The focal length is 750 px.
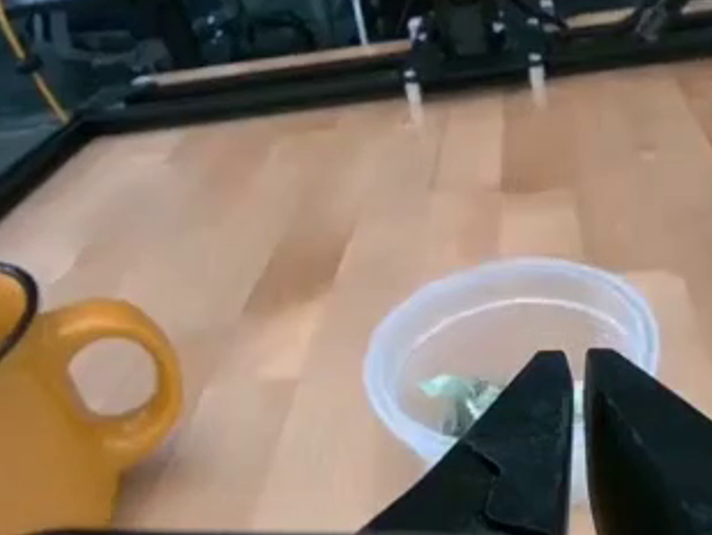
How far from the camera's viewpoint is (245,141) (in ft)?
2.163

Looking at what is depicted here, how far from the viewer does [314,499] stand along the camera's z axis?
0.991 ft

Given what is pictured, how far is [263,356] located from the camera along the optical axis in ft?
1.284

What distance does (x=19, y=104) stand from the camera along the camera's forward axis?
3.495 meters

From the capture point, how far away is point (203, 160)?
64.2 centimetres

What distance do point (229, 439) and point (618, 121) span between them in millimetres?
367

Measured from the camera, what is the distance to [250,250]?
0.493m

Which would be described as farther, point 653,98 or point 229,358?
point 653,98

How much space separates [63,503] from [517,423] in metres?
0.258

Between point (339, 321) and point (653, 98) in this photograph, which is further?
point (653, 98)

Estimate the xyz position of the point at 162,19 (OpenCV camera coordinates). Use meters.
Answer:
(-0.553, -0.727, 2.298)

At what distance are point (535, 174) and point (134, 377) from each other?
0.275 meters

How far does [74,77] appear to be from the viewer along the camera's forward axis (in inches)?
109.78

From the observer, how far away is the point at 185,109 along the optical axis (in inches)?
28.88

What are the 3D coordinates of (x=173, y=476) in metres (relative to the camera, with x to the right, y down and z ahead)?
(-0.075, 0.089, 0.335)

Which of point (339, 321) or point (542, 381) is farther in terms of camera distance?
point (339, 321)

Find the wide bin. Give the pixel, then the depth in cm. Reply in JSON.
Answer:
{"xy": [514, 330], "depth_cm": 31.2}

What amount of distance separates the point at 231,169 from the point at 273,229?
0.406 feet
